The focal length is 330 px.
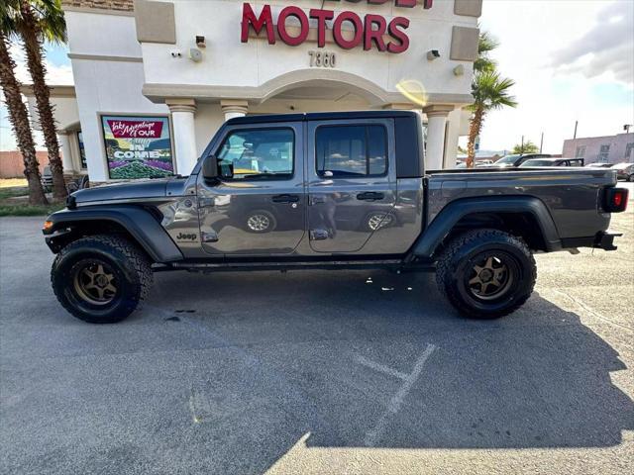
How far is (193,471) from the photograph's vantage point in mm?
1825

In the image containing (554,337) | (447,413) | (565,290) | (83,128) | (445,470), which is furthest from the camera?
(83,128)

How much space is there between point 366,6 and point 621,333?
9.05 meters

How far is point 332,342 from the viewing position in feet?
10.2

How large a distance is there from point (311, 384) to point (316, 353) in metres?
0.41

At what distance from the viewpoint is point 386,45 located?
902 cm

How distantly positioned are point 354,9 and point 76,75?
8380 millimetres

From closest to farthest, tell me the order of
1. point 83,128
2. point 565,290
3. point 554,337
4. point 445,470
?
point 445,470, point 554,337, point 565,290, point 83,128

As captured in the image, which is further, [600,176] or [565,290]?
[565,290]

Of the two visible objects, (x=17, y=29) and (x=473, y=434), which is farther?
(x=17, y=29)

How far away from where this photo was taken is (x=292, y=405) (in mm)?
2326

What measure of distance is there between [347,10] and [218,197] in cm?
782

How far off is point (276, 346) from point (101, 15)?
11939 mm

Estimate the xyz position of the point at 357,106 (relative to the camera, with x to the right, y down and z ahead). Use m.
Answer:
(1.48, -4.83, 12.33)

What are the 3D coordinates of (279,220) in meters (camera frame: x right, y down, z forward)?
(-0.38, -0.18, 3.40)

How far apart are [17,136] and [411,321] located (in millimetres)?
13778

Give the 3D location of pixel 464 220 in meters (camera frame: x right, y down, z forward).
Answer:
(1.57, -0.19, 3.58)

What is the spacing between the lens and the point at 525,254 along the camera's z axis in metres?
3.34

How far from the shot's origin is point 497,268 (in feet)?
11.5

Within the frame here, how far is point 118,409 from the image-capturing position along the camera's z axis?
2.28 m

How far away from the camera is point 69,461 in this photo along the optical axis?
188 cm

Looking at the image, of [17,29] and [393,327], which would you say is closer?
[393,327]

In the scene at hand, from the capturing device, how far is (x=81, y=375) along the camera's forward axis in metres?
2.66
